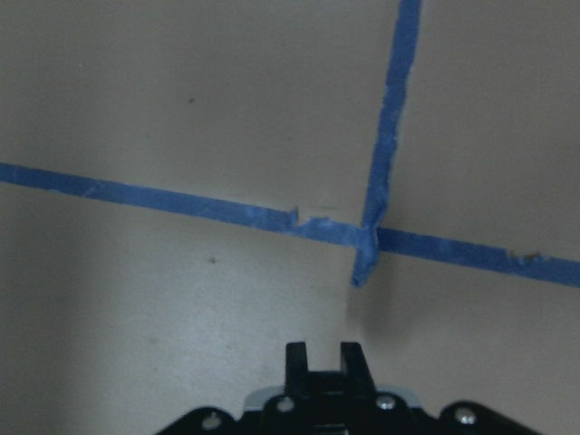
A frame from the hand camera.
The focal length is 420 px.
please estimate depth for pixel (x=493, y=149)
(A) 17.0cm (B) 7.8cm (C) 3.6cm
(A)
distance camera pixel (x=164, y=310)
(A) 20.5cm (B) 5.8cm (C) 10.9cm (D) 3.1cm
(A)
What is the depth value of pixel (x=73, y=207)?
(A) 21.3cm (B) 14.6cm
(A)
Could you estimate how far pixel (x=445, y=384) is from the camera?
(A) 7.3cm (B) 11.4cm (C) 17.9cm (D) 27.9cm
(C)
Does pixel (x=438, y=140) lie farther from the camera than pixel (x=45, y=130)?
(A) Yes (B) No
(B)
How far is pixel (x=476, y=303) to pixel (x=493, y=149)?
(A) 3.7cm (B) 2.1cm (C) 1.2cm (D) 6.4cm
(D)
